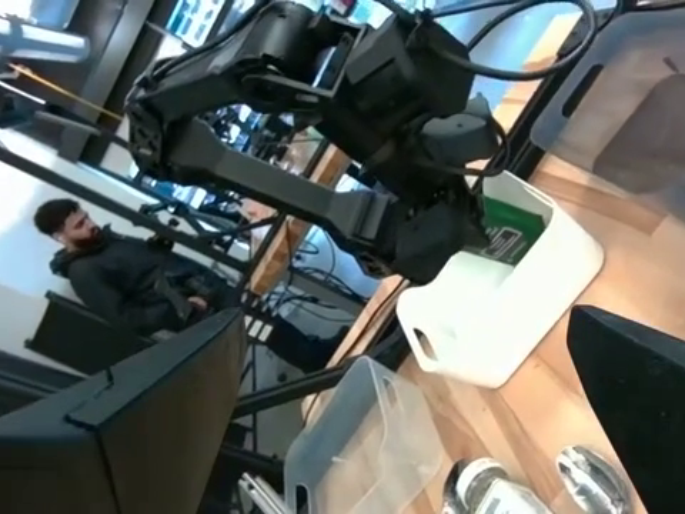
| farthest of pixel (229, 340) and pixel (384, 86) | Pixel (384, 86). |
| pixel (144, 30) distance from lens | 4221mm. |
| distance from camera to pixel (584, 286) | 414mm. |
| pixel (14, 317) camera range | 3628mm. |
